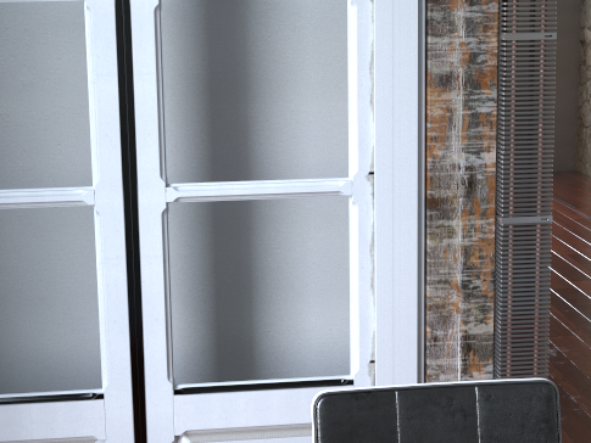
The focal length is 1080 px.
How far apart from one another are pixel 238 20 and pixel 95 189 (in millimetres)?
591

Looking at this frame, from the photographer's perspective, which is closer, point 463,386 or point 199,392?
point 463,386

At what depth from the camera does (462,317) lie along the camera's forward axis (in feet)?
7.92

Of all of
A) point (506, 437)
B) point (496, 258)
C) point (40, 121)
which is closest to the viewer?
point (506, 437)

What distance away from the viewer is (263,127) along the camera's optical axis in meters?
2.64

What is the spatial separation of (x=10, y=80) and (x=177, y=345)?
770 millimetres

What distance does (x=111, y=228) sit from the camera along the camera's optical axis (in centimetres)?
230

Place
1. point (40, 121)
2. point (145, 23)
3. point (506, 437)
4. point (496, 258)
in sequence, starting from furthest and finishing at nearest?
point (40, 121) → point (496, 258) → point (145, 23) → point (506, 437)

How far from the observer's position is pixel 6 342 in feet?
8.82

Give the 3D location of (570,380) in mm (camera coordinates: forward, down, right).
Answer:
(4420, 644, 1120)

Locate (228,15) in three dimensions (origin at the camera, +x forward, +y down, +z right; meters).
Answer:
(2.58, -0.50, -0.16)

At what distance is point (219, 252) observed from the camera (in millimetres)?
2697

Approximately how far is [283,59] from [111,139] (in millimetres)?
551

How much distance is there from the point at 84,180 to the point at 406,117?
0.83m

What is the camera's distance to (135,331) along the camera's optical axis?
235 cm

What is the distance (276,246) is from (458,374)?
568 millimetres

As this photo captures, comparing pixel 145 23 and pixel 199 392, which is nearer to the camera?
pixel 145 23

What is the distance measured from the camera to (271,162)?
2.66 m

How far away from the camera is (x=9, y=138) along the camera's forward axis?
2583 millimetres

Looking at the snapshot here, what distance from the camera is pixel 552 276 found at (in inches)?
234

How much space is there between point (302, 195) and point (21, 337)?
33.5 inches

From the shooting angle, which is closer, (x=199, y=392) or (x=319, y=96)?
(x=199, y=392)

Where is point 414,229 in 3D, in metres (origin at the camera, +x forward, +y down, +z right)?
(2.36, 0.02, 0.26)
